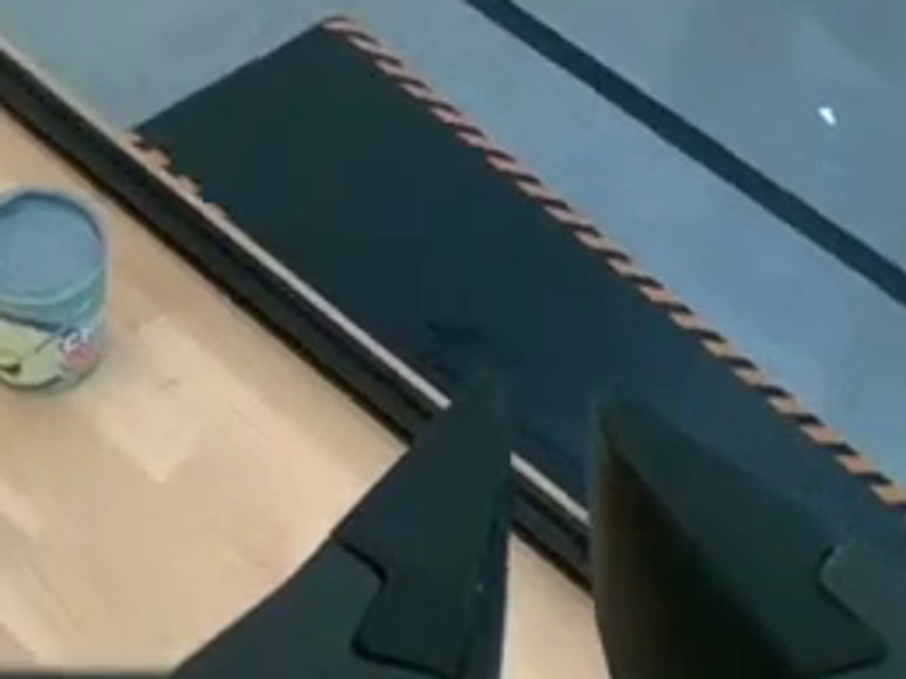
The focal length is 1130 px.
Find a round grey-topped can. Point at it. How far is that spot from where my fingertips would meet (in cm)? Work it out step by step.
Where the fingertips would meet: pixel (539, 458), depth ≈ 10.9 cm
Round grey-topped can: pixel (33, 239), depth ≈ 50.8 cm
Ahead = object depth - fingertip depth = 50.8 - 10.9 = 39.9 cm
Right of the fingertips ≈ -19.0 cm
Down from the fingertips ≈ -3.1 cm
Total distance = √(ahead² + right² + down²) = √(39.9² + (-19.0)² + (-3.1)²) = 44.3 cm
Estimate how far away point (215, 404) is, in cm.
57.1
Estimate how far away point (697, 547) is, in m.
0.074
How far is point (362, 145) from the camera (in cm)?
177.9
